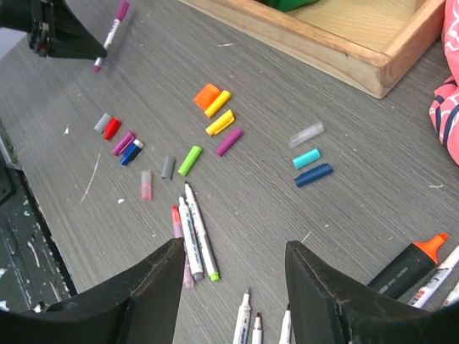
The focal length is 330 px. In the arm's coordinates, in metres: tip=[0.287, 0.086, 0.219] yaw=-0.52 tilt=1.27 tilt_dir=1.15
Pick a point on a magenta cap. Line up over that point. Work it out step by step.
Magenta cap: pixel (231, 139)
Spot straight below the gripper: (299, 297)
Gap right in the image ~ -0.070 m
Gap up in the image ~ 0.194 m
Image right, in the arm's axes = (cos(yaw), sin(yaw)) = (cos(-0.52), sin(-0.52)) = (0.868, -0.497)
Image up, in the arm's axes = (-sin(yaw), cos(yaw)) = (0.497, 0.868)
Move = gap right * image right + gap up * image up = -0.070 * (0.868, -0.497) + 0.194 * (0.497, 0.868) = (0.036, 0.203) m
Goal = tip + move = (0.287, 0.086) + (0.036, 0.203) = (0.323, 0.289) m
Distance to move = sqrt(0.036**2 + 0.203**2) = 0.206 m
Already lined up (within 0.02 m)? 0.206 >= 0.02, so no
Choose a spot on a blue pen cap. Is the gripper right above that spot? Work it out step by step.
Blue pen cap: pixel (312, 156)
Spot straight below the gripper: (299, 297)
Gap right in the image ~ 0.026 m
Gap up in the image ~ 0.151 m
Image right, in the arm's axes = (cos(yaw), sin(yaw)) = (cos(-0.52), sin(-0.52)) = (0.868, -0.497)
Image up, in the arm's axes = (-sin(yaw), cos(yaw)) = (0.497, 0.868)
Move = gap right * image right + gap up * image up = 0.026 * (0.868, -0.497) + 0.151 * (0.497, 0.868) = (0.098, 0.118) m
Goal = tip + move = (0.287, 0.086) + (0.098, 0.118) = (0.385, 0.204) m
Distance to move = sqrt(0.098**2 + 0.118**2) = 0.153 m
Lined up (within 0.02 m)? 0.153 >= 0.02, so no
